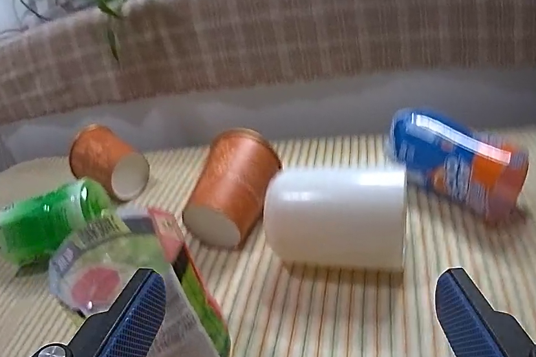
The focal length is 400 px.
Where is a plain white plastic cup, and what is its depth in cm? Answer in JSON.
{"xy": [324, 215], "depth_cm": 25.6}
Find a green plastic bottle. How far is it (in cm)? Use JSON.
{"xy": [29, 230], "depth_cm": 30.0}
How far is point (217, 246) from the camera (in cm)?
32.4
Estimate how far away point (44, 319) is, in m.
0.264
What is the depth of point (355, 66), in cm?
46.2
